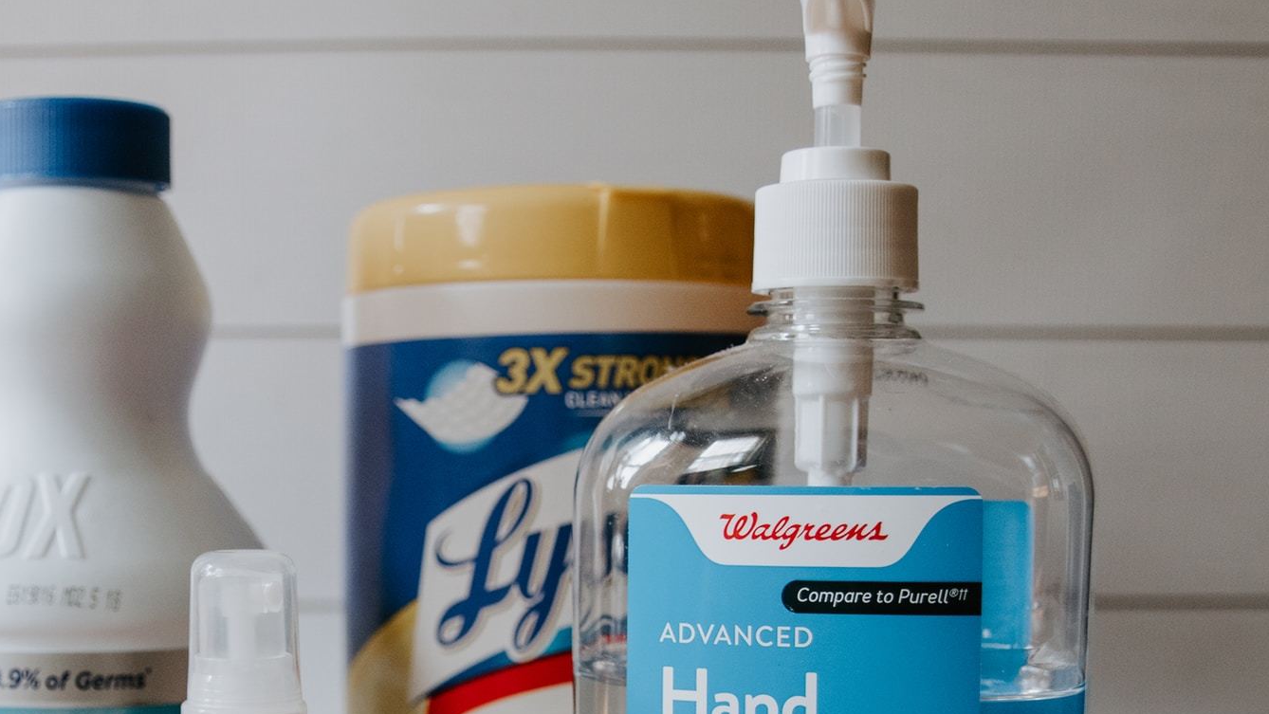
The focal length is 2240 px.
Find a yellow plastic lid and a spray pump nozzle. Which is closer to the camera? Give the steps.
Yellow plastic lid: at (555, 236), depth: about 53.4 cm
Spray pump nozzle: at (836, 228), depth: about 46.1 cm
Depths: 46.1 < 53.4
Answer: spray pump nozzle
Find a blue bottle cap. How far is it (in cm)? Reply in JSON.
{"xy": [76, 143], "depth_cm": 51.1}
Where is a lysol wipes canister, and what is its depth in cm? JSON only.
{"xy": [493, 584], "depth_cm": 54.9}
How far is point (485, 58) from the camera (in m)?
0.653
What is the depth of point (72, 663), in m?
0.503
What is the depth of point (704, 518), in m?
0.464
